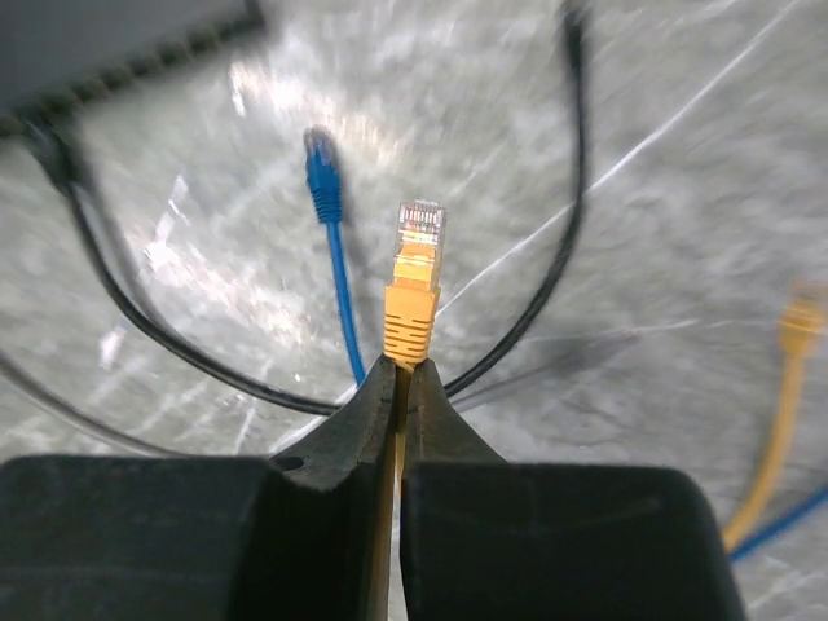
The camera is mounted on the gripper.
Roughly how long would you say the yellow plug at (x=412, y=294) is (centimeters)? Tell me briefly. Around 4.3 cm long.
